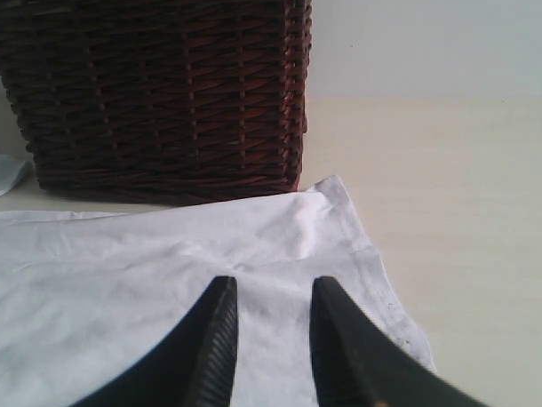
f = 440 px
Q1. For my depth test, please say which of the spot at (278, 43) and the spot at (309, 76) is the farther object.
A1. spot at (309, 76)

Q2. What's the camera's distance to the spot at (247, 303) (centimetres)? Just the number.
A2. 34.5

Q3. Tell me how far into the scene the spot at (179, 107) sits, measured from the camera. In centimetres, please. Just the number.
A3. 38.9

Q4. is the spot at (286, 12) more distant from the lens than the spot at (373, 209)
(yes/no)
A4. No

Q5. Need depth of the spot at (347, 264) from the camera. In centimetres, please. Just the number.
A5. 38.0

Q6. What's the distance between the spot at (286, 12) and the spot at (247, 303) (centimetres)? Just the number.
A6. 22.7

